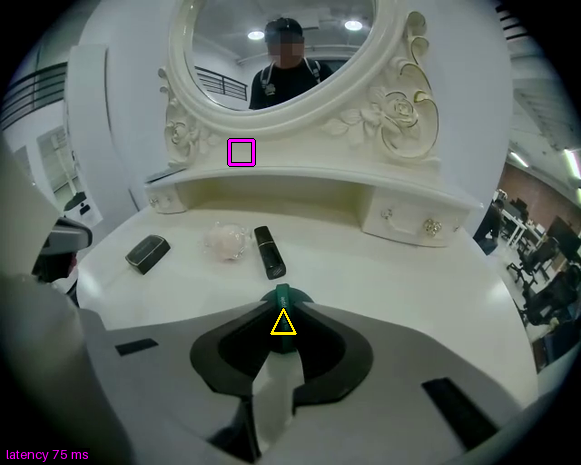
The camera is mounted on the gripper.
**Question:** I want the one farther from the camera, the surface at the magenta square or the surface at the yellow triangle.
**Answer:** the surface at the magenta square

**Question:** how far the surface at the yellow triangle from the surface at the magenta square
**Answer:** 326 millimeters

